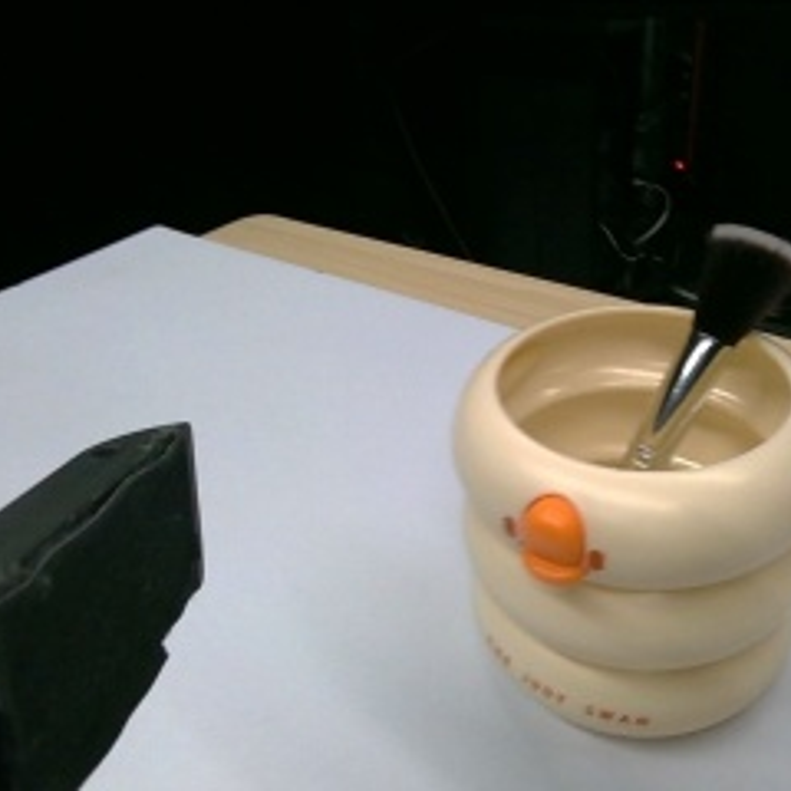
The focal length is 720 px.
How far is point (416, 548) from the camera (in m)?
0.281
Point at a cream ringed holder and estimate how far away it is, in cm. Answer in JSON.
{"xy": [644, 509], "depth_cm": 15.6}
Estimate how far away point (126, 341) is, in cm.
44.3
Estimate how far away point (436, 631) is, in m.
0.248
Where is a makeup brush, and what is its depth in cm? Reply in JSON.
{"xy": [723, 337], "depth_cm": 19.8}
